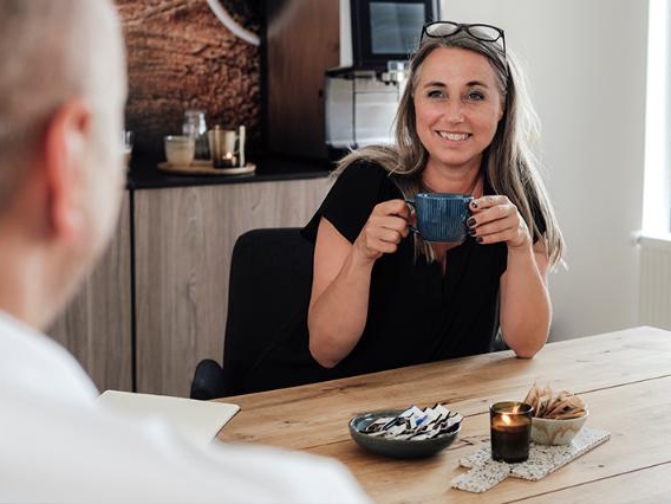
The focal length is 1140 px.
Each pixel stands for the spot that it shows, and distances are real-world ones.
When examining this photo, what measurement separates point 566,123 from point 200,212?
1507 millimetres

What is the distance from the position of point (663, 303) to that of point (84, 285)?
202cm

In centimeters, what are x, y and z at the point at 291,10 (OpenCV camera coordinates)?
(-16, -87, 411)

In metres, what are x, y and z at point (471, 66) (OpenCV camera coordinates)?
(0.28, -0.38, 2.38)

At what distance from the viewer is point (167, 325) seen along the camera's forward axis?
11.9 ft

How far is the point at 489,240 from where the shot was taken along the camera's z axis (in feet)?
6.93

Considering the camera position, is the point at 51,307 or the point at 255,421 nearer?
the point at 51,307

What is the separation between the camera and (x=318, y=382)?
7.18 feet

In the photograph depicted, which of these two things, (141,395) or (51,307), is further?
(141,395)

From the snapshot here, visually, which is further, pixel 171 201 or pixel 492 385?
pixel 171 201

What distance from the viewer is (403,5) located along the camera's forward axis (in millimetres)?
3814

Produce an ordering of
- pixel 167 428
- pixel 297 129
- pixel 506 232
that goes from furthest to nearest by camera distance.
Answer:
pixel 297 129 > pixel 506 232 > pixel 167 428

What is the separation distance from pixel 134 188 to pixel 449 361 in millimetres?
1603

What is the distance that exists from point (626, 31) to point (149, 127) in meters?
1.76

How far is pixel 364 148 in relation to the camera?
2479 mm

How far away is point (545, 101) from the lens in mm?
4302

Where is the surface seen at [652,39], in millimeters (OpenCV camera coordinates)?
(1142, -764, 4124)

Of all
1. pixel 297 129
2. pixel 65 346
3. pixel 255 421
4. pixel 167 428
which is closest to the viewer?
pixel 167 428

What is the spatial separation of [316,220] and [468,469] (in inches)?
37.0

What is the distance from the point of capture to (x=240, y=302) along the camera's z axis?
2550 mm

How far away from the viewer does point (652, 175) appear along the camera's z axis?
4.22 metres

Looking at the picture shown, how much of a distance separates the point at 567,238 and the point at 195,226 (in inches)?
60.0

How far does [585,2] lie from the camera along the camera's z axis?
13.7 feet
